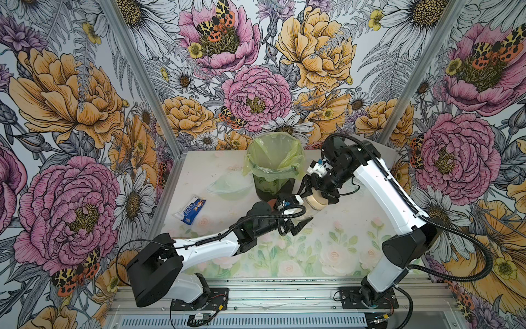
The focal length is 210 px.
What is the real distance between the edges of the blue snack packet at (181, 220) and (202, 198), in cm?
13.0
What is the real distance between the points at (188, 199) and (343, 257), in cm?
74.6
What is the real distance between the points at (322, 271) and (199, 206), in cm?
60.1
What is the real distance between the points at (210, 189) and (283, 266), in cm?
51.8
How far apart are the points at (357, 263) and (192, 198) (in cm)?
78.4
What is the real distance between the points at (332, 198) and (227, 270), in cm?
50.2
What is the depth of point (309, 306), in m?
0.74
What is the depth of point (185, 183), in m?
1.10
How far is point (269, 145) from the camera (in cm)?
92.7
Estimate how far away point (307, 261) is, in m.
0.84
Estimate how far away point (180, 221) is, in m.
0.93
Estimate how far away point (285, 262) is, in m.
0.84
